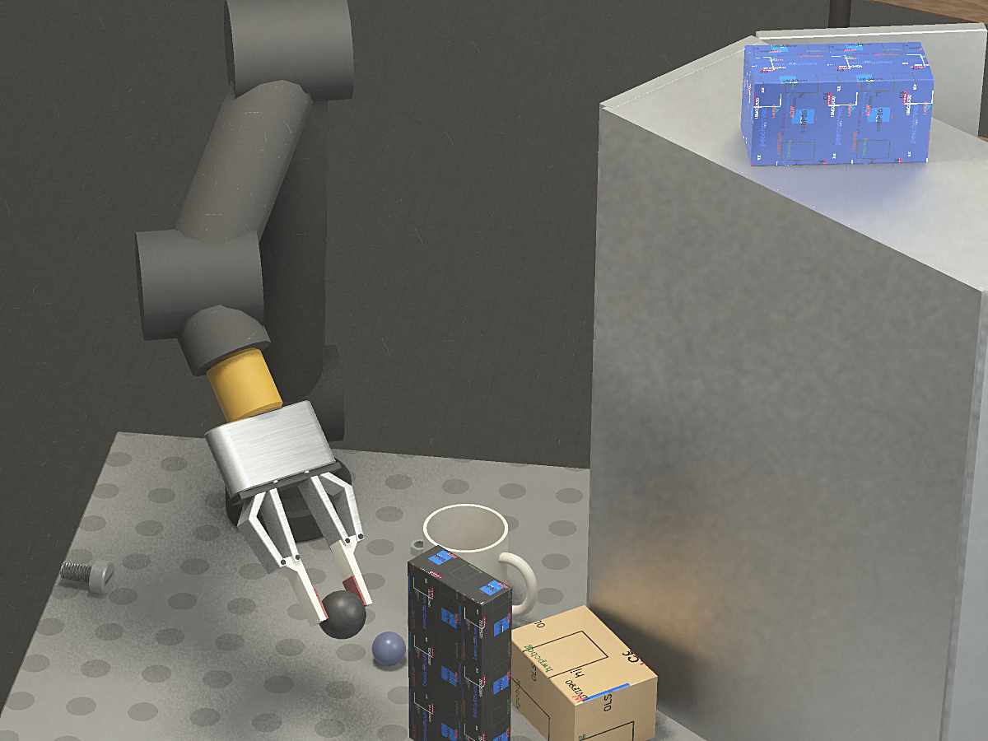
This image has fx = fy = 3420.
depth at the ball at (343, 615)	2.8m
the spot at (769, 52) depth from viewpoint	2.6m
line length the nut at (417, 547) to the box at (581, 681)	0.3m
